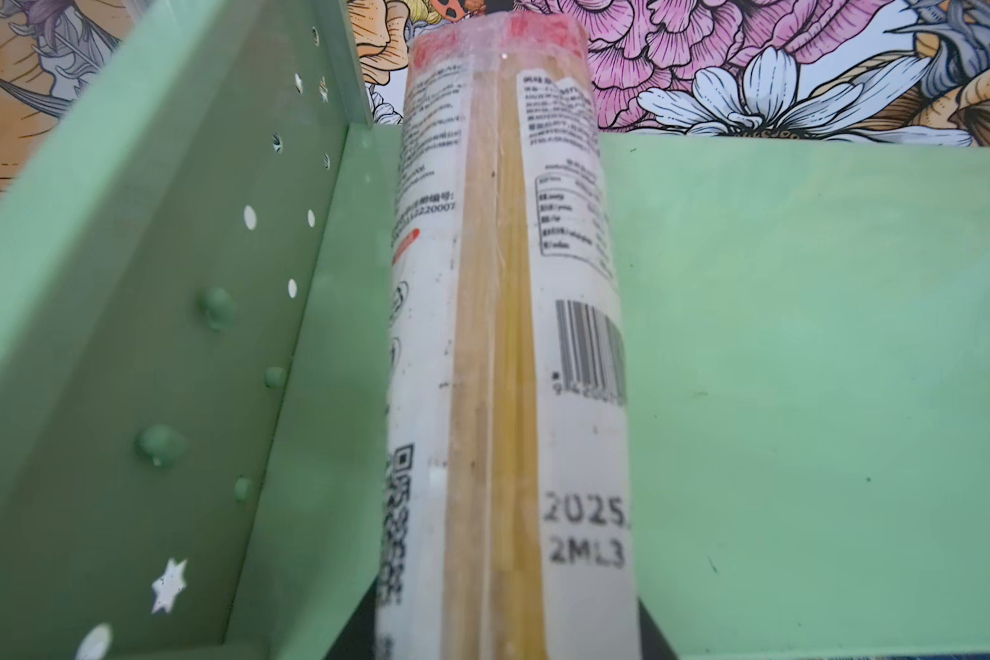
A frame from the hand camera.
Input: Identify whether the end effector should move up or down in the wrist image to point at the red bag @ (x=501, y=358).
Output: up
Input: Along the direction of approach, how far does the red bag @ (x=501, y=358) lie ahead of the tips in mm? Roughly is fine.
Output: 6
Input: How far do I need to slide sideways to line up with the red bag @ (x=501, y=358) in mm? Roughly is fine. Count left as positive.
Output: -1
